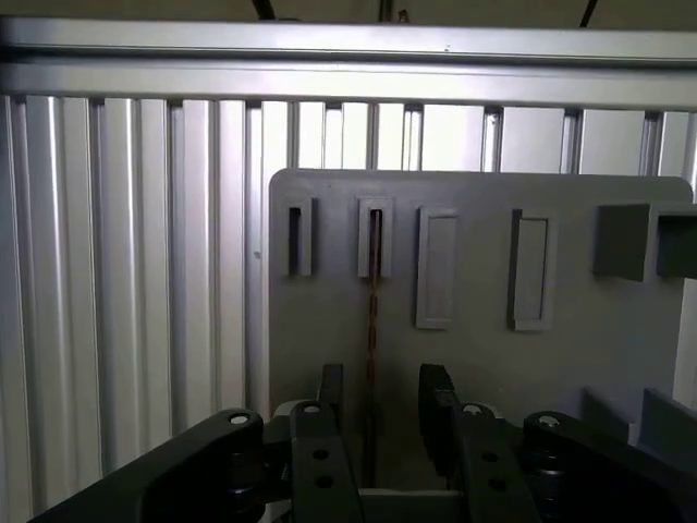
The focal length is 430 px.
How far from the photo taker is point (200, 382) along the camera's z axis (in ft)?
0.75

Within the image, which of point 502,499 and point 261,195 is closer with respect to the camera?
point 502,499

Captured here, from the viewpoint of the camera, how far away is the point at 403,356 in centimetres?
21.7

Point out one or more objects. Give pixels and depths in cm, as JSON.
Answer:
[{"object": "grey holder tray", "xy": [611, 360], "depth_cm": 21.6}, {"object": "raised grey slot block", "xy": [376, 236], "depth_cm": 20.0}]

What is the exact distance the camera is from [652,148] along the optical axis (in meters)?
0.21

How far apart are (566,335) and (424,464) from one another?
0.10 m

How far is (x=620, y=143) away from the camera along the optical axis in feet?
0.69

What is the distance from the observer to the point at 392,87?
21.0cm

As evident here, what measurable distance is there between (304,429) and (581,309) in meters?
0.17

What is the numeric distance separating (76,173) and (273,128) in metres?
0.10

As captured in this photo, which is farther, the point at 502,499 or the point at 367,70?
the point at 367,70

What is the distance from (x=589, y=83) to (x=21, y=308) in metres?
0.32

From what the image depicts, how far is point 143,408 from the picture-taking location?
232mm

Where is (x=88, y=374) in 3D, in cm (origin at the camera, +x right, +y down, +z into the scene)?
(-14.1, 5.8, 23.0)

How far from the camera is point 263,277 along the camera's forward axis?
0.731 ft

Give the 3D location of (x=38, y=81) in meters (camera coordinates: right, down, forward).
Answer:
(-0.156, -0.093, 0.214)

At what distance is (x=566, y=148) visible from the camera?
0.21 m
